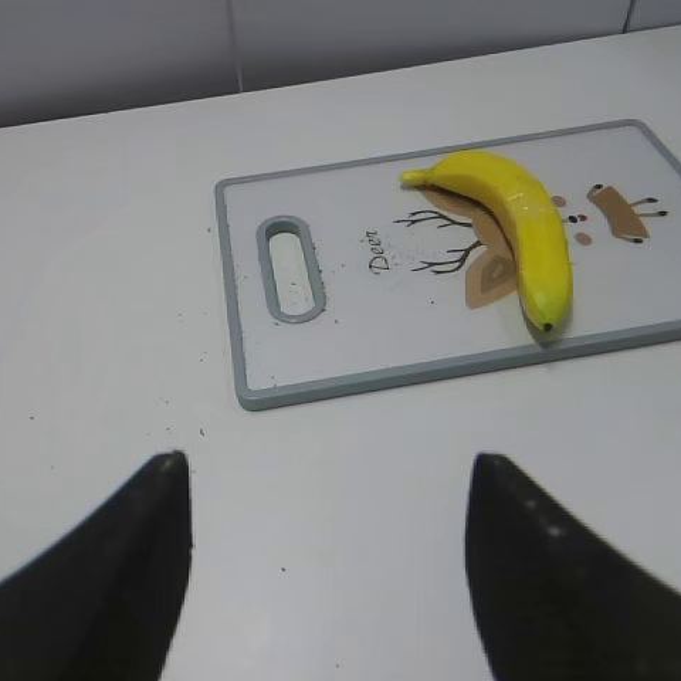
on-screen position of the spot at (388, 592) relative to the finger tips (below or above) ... below
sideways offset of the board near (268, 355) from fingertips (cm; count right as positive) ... -3.4
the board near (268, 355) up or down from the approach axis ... down
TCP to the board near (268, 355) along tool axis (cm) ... 30.7
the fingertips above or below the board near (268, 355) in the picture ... below
